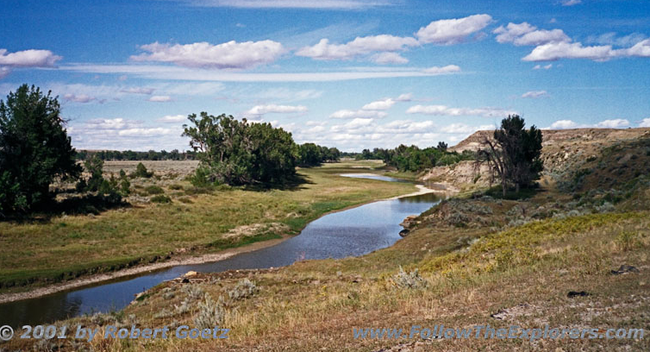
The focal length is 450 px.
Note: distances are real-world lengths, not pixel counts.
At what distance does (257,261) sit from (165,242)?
31.4ft

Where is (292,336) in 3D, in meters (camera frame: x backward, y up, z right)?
(-10.82, -3.83, -0.77)

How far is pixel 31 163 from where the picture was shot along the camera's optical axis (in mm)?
39536

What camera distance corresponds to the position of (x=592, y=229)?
72.4 ft

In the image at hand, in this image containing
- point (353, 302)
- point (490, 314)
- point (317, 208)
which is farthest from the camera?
point (317, 208)

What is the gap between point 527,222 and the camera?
3110 centimetres

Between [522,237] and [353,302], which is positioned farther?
[522,237]

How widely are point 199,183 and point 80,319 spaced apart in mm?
55447

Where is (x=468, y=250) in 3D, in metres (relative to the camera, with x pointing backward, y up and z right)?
(-23.44, -3.84, 7.37)

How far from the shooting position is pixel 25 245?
3284 cm

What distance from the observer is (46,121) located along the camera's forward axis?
139ft

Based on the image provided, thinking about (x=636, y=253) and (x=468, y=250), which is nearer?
(x=636, y=253)

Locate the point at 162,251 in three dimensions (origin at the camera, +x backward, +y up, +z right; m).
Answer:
(-35.43, -5.89, -12.69)

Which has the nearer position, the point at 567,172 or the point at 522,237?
the point at 522,237

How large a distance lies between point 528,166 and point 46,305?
54368mm

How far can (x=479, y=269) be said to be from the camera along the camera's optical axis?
16755 millimetres

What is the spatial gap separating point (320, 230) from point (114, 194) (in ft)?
73.6

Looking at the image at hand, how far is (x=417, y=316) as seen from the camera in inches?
446

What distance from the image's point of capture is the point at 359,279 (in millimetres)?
20732

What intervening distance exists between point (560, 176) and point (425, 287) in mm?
61078

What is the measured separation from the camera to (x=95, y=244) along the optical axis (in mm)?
35492

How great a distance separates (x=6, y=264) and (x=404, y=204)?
2139 inches

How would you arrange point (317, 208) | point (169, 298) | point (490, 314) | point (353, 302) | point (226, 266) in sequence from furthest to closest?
point (317, 208)
point (226, 266)
point (169, 298)
point (353, 302)
point (490, 314)
